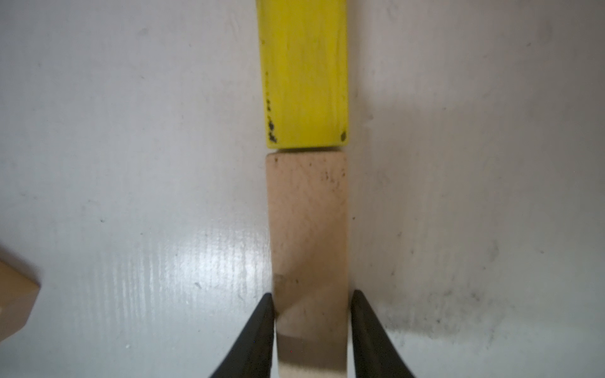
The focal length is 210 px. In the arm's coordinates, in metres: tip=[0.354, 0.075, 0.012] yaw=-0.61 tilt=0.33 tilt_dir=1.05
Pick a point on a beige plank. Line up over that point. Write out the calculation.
Beige plank: pixel (307, 222)
Going straight down, the gripper lands at: (306, 307)
Offset right in the picture: about 0.000 m
Offset up in the picture: about 0.040 m
Picture right, in the arm's axes = (cos(yaw), sin(yaw)) = (cos(-0.61), sin(-0.61)) = (0.820, -0.573)
Picture up, in the arm's axes = (-sin(yaw), cos(yaw)) = (0.573, 0.820)
Move = offset right * picture right + offset up * picture up = 0.000 * (0.820, -0.573) + 0.040 * (0.573, 0.820) = (0.023, 0.033) m
New position = tip + move = (0.354, 0.075) + (0.023, 0.033) = (0.377, 0.108) m
Length of the move = sqrt(0.023^2 + 0.033^2) = 0.040 m
Lined up before moving (within 0.02 m)? 0.040 >= 0.02, so no
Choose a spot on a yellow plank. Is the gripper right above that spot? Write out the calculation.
Yellow plank: pixel (304, 71)
Going straight down, the gripper lands at: (306, 307)
Offset right in the picture: about -0.001 m
Offset up in the picture: about 0.088 m
Picture right, in the arm's axes = (cos(yaw), sin(yaw)) = (cos(-0.61), sin(-0.61)) = (0.820, -0.573)
Picture up, in the arm's axes = (-sin(yaw), cos(yaw)) = (0.573, 0.820)
Move = offset right * picture right + offset up * picture up = -0.001 * (0.820, -0.573) + 0.088 * (0.573, 0.820) = (0.050, 0.073) m
New position = tip + move = (0.354, 0.075) + (0.050, 0.073) = (0.404, 0.148) m
Length of the move = sqrt(0.050^2 + 0.073^2) = 0.088 m
Lined up (within 0.02 m)? 0.088 >= 0.02, so no
